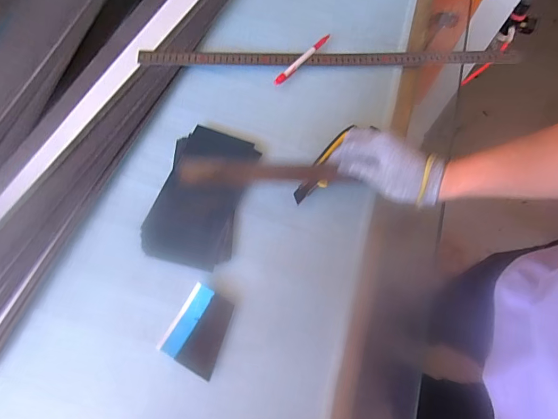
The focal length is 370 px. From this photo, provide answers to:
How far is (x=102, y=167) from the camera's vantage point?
1.763ft

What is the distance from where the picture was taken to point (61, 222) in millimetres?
508

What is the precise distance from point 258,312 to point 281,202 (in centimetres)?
14.9

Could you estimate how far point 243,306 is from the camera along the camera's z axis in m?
0.478

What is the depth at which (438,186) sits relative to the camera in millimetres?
427

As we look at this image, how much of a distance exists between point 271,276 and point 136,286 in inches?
6.96

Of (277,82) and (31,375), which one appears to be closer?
(31,375)

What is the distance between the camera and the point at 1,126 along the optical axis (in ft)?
1.810

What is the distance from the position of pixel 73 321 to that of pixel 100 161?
22.2 centimetres

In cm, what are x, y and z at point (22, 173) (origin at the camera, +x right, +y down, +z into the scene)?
(-35.8, -5.0, 51.8)

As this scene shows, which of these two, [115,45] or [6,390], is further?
[115,45]

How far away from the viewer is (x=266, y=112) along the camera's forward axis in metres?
0.577

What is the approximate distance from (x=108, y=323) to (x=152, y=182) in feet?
0.650

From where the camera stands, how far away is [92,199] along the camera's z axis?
0.523 meters

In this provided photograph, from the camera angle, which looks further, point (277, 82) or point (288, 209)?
point (277, 82)

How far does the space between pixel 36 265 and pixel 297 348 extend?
356mm

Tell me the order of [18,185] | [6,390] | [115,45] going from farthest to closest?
[115,45] > [18,185] > [6,390]

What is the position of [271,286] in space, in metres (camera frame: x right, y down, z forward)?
(-0.009, 0.102, 0.490)

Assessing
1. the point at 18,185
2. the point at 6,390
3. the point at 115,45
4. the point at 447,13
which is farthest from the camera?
the point at 447,13

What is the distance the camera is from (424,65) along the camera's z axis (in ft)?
2.056

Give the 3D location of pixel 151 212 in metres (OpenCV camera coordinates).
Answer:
(-0.169, 0.005, 0.491)

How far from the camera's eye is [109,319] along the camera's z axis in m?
0.468

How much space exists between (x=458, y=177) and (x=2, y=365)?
58.0 centimetres
